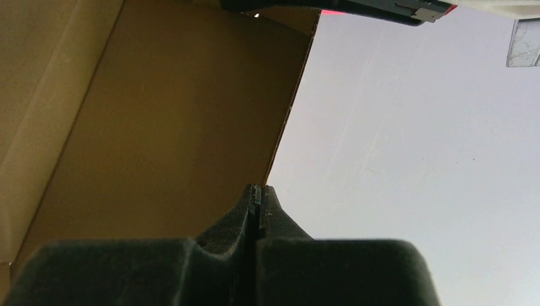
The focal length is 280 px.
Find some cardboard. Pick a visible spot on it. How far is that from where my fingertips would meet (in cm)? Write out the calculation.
Where the fingertips would meet: pixel (261, 190), depth ≈ 14.9 cm
Cardboard: pixel (171, 143), depth ≈ 17.5 cm
Ahead = object depth - fingertip depth = 17.5 - 14.9 = 2.6 cm
Right of the fingertips ≈ -5.8 cm
Down from the fingertips ≈ -2.6 cm
Distance = sqrt(ahead^2 + right^2 + down^2) = sqrt(2.6^2 + (-5.8)^2 + (-2.6)^2) = 6.9 cm
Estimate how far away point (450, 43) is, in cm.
50.6
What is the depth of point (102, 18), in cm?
16.4
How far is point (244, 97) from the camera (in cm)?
17.3
